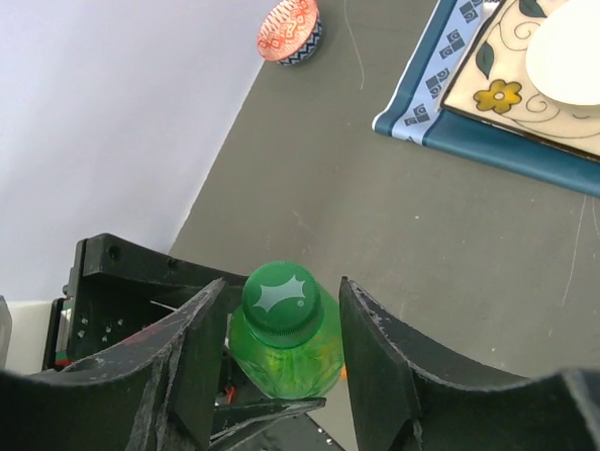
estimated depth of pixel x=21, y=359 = 0.16 meters
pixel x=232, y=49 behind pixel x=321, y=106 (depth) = 0.11 meters
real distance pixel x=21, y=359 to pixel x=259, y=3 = 0.74 meters
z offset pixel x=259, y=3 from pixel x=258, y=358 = 0.55 meters
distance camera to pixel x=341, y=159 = 0.57 meters
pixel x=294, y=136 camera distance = 0.64 meters
